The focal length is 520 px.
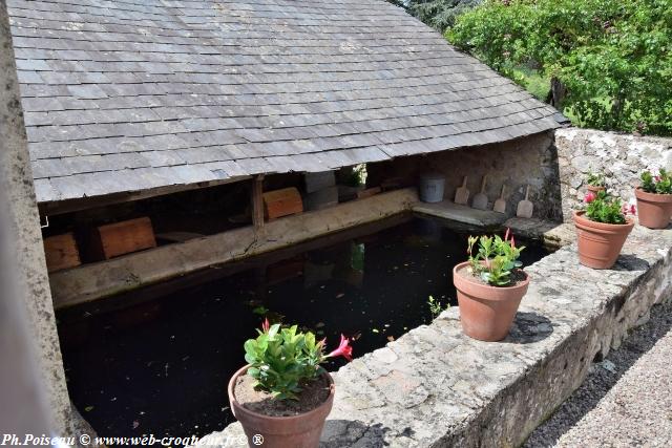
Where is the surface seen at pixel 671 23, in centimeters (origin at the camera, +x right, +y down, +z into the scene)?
(502, -300, 771)

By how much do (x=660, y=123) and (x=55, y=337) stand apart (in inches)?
353

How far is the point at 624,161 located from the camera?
295 inches

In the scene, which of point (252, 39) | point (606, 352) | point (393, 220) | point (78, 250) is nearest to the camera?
point (606, 352)

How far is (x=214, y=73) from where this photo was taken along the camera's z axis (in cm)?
665

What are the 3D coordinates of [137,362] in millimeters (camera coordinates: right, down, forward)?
(-1890, 1317, 4895)

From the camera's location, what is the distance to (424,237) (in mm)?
8523

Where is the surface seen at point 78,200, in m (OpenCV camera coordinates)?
(-2.90, -0.26, 5.80)

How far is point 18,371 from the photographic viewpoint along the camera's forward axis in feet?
1.05

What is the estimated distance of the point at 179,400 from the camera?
4336 millimetres

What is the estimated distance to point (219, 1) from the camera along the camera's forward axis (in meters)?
8.57

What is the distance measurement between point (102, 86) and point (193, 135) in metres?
1.25

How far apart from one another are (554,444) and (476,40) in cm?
859

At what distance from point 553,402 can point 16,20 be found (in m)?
6.89

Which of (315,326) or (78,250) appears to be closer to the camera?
(315,326)

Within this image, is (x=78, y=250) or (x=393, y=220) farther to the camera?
(x=393, y=220)

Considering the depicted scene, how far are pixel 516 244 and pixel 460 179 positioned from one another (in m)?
2.20

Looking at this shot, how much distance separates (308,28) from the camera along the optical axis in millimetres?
8906

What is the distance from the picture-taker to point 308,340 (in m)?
2.43

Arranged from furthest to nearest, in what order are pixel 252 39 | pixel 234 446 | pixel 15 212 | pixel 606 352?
1. pixel 252 39
2. pixel 606 352
3. pixel 234 446
4. pixel 15 212

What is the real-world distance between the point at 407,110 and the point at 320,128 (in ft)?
5.81

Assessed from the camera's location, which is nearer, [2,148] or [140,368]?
[2,148]

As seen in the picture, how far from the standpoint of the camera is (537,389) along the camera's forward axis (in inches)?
140
